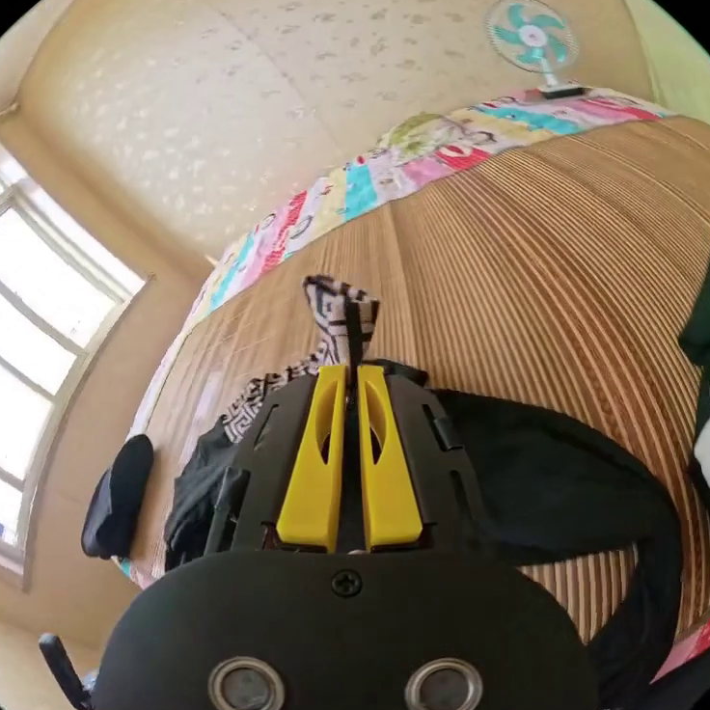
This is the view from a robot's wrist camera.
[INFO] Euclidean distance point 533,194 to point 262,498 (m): 0.56
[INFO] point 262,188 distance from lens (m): 1.29
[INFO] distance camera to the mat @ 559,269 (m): 0.27
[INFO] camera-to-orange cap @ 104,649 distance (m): orange cap not visible
